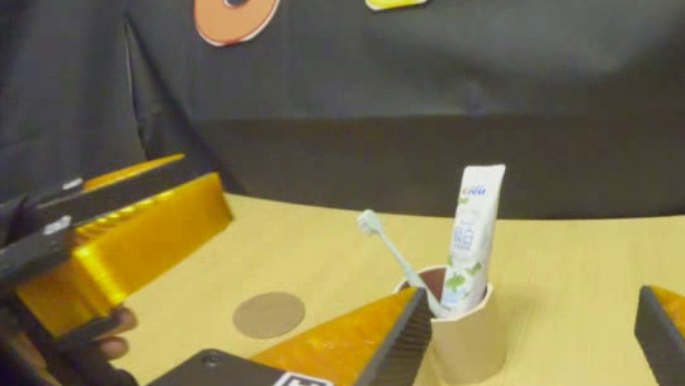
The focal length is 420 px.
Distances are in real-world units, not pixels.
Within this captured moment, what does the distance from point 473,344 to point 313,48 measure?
0.542 metres

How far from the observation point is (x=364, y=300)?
0.460 meters

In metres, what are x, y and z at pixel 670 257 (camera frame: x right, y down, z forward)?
(0.344, 0.101, 0.338)

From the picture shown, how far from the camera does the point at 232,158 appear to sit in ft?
2.799

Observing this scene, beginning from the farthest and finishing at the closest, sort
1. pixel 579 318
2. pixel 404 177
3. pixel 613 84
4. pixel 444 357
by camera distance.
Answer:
pixel 404 177 → pixel 613 84 → pixel 579 318 → pixel 444 357

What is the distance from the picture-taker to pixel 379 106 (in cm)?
58.6

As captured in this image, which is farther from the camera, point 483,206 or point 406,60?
point 406,60

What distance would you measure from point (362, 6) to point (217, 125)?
0.433m

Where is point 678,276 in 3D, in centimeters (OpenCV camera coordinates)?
(32.6, 11.9, 30.8)

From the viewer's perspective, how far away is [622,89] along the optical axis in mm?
377

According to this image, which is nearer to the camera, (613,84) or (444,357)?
(444,357)

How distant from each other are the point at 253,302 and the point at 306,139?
0.329 metres

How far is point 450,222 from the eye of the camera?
1.941 feet

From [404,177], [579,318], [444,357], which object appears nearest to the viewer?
[444,357]

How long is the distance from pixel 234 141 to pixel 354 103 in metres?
0.329

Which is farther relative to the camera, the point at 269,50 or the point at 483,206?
the point at 269,50

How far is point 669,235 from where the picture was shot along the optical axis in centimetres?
37.1

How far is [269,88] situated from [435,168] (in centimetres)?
34.3

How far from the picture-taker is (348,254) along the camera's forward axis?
0.568 metres

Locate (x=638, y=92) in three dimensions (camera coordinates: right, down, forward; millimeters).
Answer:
(341, -130, 366)

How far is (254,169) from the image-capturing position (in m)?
0.826

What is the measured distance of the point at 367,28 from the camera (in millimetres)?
561

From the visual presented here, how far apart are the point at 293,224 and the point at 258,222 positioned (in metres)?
0.081
